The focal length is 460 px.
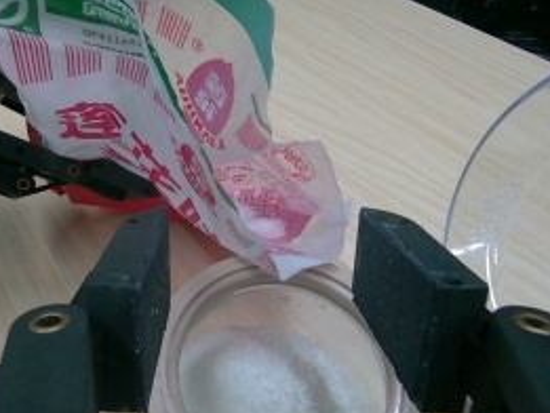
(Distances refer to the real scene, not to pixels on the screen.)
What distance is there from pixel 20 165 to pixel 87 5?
10.1cm

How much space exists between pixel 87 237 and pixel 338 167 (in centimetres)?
17.5

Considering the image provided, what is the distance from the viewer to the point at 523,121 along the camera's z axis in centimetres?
11.8

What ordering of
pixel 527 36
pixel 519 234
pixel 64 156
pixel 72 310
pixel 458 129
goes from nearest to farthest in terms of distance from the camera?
1. pixel 72 310
2. pixel 64 156
3. pixel 519 234
4. pixel 458 129
5. pixel 527 36

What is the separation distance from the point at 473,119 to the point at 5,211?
13.87 inches

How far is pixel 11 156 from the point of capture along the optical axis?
175 mm

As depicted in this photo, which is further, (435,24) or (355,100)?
(435,24)

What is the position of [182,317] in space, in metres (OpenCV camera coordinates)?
(-0.029, 0.034, 0.138)

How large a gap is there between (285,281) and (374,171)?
0.19 metres

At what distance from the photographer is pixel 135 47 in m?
0.11

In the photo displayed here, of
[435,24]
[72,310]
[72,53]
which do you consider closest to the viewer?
[72,310]

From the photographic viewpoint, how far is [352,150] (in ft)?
1.13

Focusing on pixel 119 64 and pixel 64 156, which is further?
pixel 64 156

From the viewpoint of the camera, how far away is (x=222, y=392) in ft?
0.46

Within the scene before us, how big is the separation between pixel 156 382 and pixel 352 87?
33.0 cm

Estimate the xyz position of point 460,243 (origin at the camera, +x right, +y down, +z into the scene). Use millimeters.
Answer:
(52, 11, 137)

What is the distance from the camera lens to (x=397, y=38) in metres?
0.47

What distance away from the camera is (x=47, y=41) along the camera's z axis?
0.11 metres

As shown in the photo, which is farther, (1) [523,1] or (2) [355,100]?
(1) [523,1]

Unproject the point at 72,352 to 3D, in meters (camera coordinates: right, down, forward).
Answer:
(-0.027, 0.019, 0.057)

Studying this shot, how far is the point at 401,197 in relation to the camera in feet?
1.03

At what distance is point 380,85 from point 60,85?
12.83 inches

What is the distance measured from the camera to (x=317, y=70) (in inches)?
16.32
